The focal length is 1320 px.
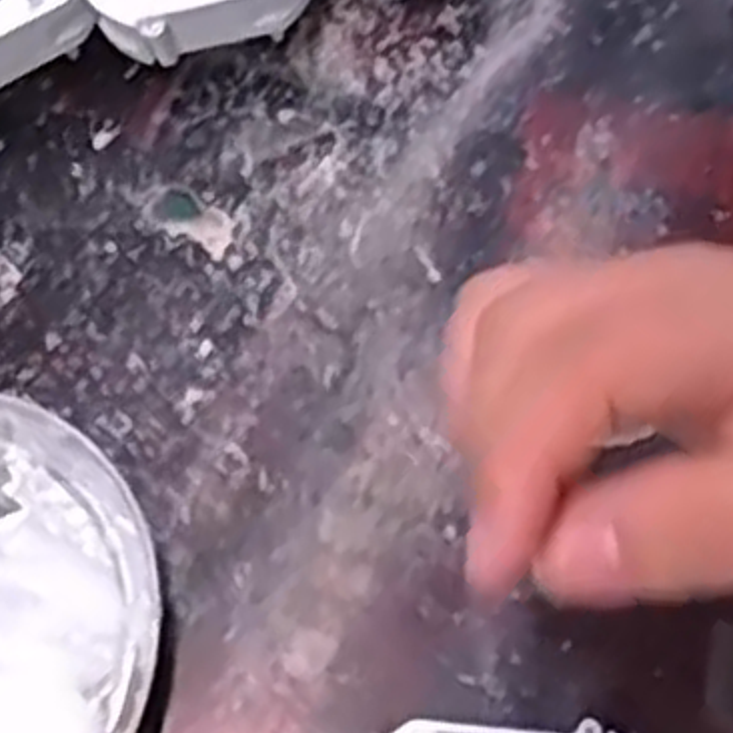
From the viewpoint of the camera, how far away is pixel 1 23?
382mm

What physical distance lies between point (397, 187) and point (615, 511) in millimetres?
182

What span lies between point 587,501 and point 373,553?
11.8 centimetres

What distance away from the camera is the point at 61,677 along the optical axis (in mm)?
321

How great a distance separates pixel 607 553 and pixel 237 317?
0.565 ft

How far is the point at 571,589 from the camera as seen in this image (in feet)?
0.723

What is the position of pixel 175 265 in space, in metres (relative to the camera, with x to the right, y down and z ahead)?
(-0.054, -0.029, 0.378)

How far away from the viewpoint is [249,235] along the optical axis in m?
0.379

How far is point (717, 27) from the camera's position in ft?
1.315

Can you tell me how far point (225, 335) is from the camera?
0.366 metres

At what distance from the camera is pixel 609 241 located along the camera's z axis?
0.373 meters

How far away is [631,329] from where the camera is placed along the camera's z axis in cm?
22.2

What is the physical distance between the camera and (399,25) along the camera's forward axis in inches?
16.40

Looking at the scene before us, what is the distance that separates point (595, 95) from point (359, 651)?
0.181m

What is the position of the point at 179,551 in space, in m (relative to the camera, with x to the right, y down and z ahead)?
(-0.045, 0.044, 0.339)

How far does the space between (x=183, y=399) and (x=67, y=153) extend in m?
0.093

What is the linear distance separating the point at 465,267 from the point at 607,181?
5.1cm

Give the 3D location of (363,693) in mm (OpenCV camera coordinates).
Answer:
(0, 74, 317)
